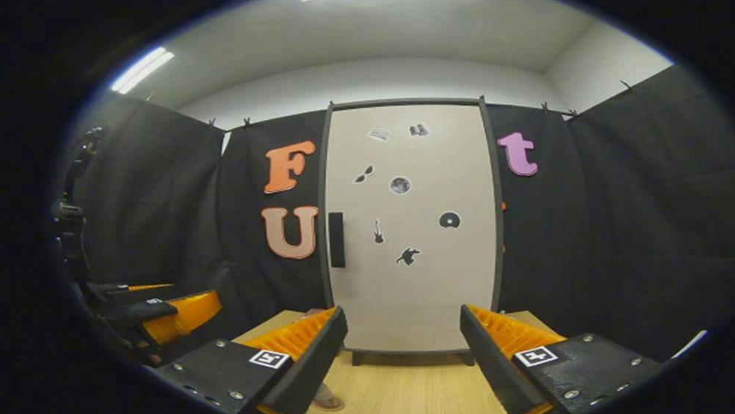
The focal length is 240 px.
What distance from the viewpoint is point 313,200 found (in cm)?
122.2

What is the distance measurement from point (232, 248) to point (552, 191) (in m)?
1.805

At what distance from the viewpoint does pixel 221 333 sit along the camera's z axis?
111.8 centimetres

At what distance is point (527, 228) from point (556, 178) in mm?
381

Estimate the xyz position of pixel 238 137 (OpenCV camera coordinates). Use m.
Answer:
(-0.825, -0.522, 1.347)

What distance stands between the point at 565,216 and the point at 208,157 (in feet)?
6.917

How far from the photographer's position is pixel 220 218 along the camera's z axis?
48.91 inches

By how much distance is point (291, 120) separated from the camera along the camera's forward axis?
137.9 cm

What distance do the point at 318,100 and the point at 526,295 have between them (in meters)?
1.880

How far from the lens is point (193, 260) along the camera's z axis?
1165 mm

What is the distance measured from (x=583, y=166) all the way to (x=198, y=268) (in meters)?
2.347

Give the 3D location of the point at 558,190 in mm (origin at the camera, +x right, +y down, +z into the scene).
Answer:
(1010, -141, 1008)

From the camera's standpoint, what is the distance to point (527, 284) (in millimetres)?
984

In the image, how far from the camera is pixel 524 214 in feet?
3.396

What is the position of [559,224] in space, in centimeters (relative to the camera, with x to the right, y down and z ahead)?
(100.2, 6.8, 98.6)

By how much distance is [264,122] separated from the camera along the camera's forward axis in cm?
138.6

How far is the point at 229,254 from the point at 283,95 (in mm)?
1246

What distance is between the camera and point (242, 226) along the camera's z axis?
127.0 cm
